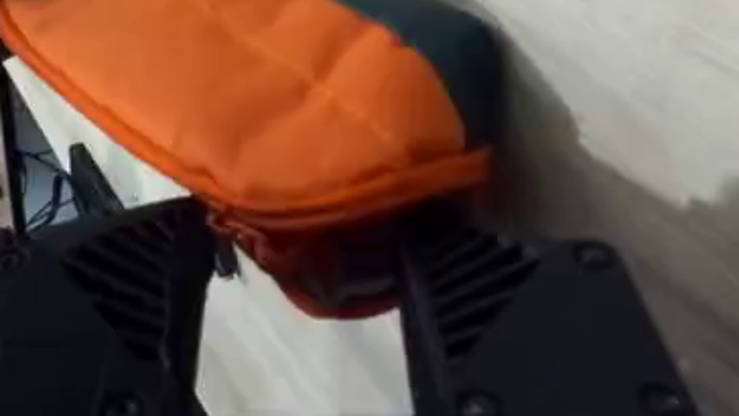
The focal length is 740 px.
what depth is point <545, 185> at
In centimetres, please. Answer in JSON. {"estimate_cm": 21.2}
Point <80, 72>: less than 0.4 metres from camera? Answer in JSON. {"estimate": true}
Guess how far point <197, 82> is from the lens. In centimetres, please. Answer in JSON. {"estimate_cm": 20.1}
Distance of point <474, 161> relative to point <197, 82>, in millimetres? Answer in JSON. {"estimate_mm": 79}
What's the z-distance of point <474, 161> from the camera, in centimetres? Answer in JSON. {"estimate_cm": 20.8}
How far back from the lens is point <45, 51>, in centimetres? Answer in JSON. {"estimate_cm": 23.6}
